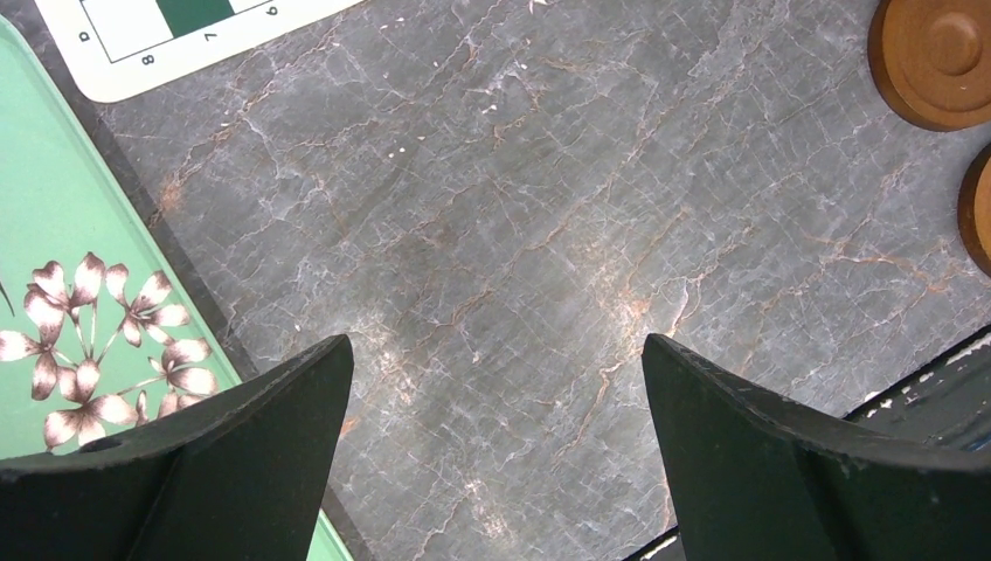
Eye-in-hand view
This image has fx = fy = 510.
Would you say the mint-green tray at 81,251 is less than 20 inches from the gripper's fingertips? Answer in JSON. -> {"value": true}
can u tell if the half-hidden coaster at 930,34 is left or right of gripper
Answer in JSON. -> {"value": "right"}
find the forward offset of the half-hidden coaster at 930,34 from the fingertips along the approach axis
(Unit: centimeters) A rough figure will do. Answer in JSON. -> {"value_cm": 25}
